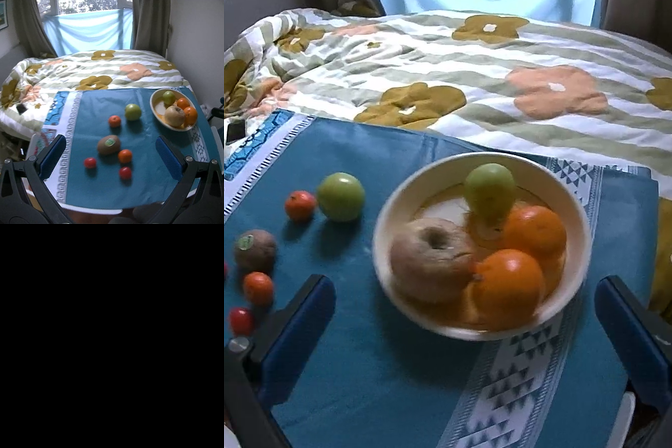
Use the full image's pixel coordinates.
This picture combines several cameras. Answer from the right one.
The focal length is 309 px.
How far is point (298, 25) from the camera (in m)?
1.199
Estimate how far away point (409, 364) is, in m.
0.230
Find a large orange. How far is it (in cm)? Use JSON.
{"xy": [506, 286], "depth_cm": 20.7}
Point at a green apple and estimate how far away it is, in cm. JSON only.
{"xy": [490, 190], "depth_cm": 28.6}
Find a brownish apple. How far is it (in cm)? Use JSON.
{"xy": [433, 259], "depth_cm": 22.2}
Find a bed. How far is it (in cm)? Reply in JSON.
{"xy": [512, 98], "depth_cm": 76.5}
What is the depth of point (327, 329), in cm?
25.1
